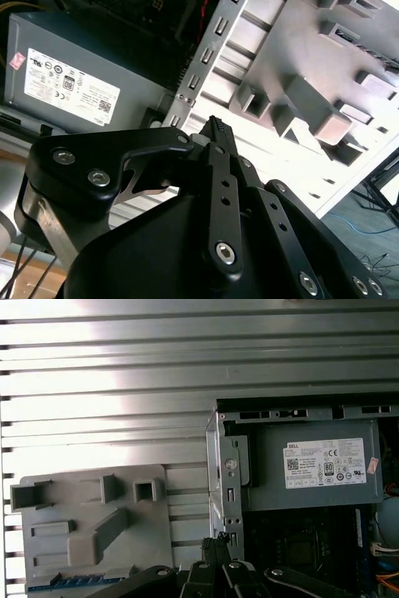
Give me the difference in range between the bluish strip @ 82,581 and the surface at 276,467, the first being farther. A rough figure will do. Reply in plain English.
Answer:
The distance from the camera to the bluish strip @ 82,581 exceeds that to the surface at 276,467 by 122 mm.
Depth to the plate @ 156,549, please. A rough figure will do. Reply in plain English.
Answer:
In this image, the depth of the plate @ 156,549 is roughly 370 mm.
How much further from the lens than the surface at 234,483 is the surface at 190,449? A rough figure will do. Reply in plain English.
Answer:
The depth offset of the surface at 190,449 relative to the surface at 234,483 is 170 mm.
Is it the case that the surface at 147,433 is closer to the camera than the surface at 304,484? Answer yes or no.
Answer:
No.
